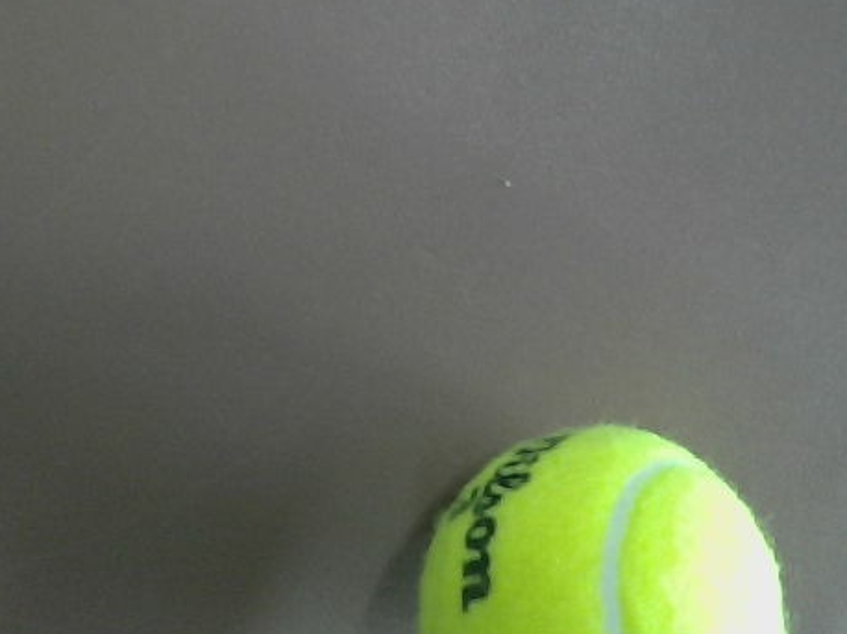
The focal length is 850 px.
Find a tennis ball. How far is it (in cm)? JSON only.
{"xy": [601, 585], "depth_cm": 14.7}
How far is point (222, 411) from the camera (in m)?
0.20
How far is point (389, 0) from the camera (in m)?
0.20
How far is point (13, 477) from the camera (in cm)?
19.5
